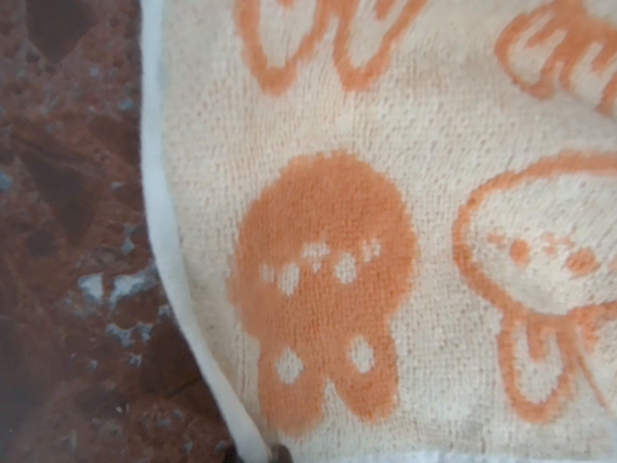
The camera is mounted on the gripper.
(1) What's the z-distance of the spot at <34, 455> from the camera? Reply in plain English.
Solution: About 81 mm from the camera.
(2) How far does the spot at <100, 209> lie from the point of view of this shot? Reply in plain English.
Solution: 81 mm.
(3) Could you estimate how far the spot at <453, 318> is from the camera? Reply in plain English.
Solution: The spot at <453, 318> sits about 100 mm away.
(4) So how far away from us is the spot at <467, 318> in this picture? Reply in plain English.
Solution: Roughly 101 mm from the viewpoint.
(5) Under 200 mm from the camera, the spot at <439, 46>? Write 1 for yes and 0 for no.
Solution: 1
(6) Range to the spot at <263, 179>? Reply in plain English.
Solution: Estimated at 88 mm.
(7) What's the depth of the spot at <394, 364> in this frame? Reply in plain English.
Solution: It's roughly 97 mm from the lens.
